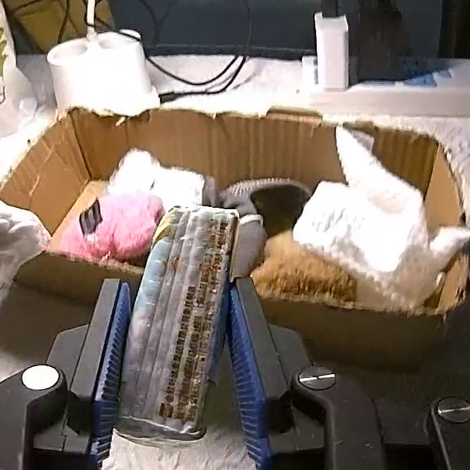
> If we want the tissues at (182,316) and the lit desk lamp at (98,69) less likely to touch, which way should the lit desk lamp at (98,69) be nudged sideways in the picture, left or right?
Left
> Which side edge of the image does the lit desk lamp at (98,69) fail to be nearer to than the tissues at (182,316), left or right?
Right
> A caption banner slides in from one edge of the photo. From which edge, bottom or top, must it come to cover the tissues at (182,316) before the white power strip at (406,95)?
Bottom
